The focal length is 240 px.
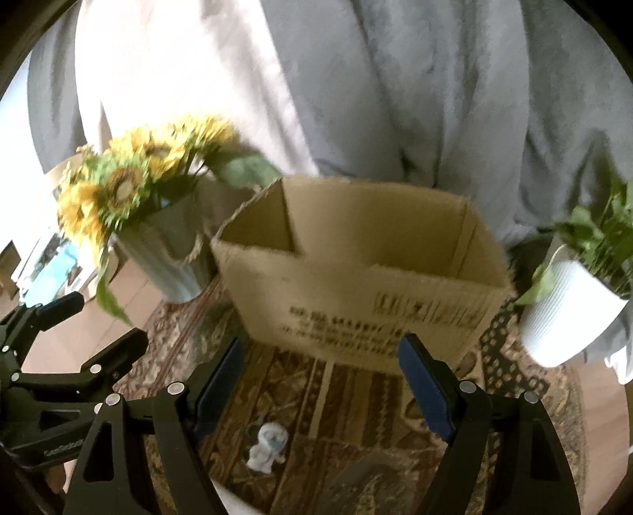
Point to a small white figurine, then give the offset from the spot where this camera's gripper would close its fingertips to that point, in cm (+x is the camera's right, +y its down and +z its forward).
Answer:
[265,444], offset (-5.0, 11.8, 4.6)

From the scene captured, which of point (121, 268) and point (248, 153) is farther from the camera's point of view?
point (121, 268)

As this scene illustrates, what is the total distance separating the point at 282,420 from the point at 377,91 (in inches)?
14.13

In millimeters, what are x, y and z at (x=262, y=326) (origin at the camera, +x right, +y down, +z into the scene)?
(-61, 57, 248)

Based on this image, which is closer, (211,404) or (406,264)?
(211,404)

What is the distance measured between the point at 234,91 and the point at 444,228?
32.2cm

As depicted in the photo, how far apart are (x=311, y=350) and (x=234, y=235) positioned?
140mm

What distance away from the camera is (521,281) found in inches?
11.73

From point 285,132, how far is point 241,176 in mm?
110

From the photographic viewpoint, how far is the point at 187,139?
20.9 centimetres

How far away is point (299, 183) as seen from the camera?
28.0cm

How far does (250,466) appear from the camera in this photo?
161 millimetres

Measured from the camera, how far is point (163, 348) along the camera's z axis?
0.901ft

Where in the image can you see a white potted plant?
(565, 312)

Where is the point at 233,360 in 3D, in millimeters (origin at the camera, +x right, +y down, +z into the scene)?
(-36, 36, 92)

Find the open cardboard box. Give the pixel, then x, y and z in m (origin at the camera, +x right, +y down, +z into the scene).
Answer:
(355, 301), at (0.025, 0.021, 0.171)

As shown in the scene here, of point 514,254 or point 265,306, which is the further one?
point 514,254

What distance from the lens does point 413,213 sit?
0.260 metres

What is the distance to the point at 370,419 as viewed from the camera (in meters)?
0.207

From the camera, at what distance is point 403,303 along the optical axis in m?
0.157
